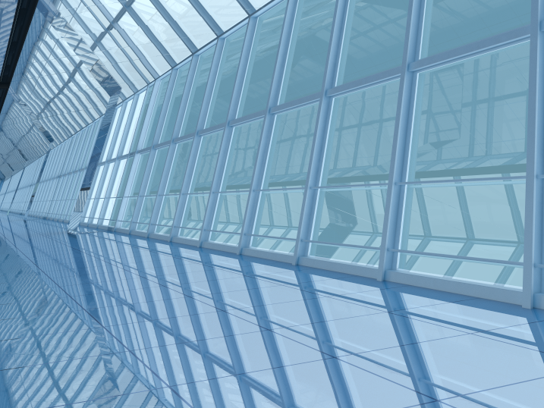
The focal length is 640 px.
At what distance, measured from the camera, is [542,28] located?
5.69 m

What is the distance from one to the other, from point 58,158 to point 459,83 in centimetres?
2690

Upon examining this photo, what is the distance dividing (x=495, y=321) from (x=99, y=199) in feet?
54.8

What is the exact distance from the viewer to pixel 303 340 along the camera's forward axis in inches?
191

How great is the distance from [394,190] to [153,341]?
337 centimetres

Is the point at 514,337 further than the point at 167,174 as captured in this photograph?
No

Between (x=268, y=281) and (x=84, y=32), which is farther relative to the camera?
(x=84, y=32)

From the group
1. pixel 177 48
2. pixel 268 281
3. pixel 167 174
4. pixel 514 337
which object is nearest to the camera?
pixel 514 337

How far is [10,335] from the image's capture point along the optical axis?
556 cm

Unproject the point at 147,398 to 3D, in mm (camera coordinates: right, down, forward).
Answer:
(-634, 923, 3755)

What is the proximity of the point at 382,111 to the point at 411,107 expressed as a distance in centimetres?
3365

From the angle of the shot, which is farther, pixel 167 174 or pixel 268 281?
pixel 167 174

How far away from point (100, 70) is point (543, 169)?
12478 mm

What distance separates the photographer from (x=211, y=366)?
169 inches

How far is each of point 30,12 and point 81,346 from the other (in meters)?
6.07

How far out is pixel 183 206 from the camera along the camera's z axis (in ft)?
48.3

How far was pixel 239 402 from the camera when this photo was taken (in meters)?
3.61

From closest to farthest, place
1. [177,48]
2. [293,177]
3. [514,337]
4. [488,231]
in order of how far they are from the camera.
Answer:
[514,337] → [177,48] → [293,177] → [488,231]

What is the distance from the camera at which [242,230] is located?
1098 cm

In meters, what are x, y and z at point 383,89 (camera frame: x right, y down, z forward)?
(7.07, -6.89, 40.89)

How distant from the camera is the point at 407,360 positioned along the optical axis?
4.20m

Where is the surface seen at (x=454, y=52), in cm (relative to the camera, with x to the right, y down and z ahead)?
(195, -154, 679)

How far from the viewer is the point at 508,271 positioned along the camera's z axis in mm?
46108
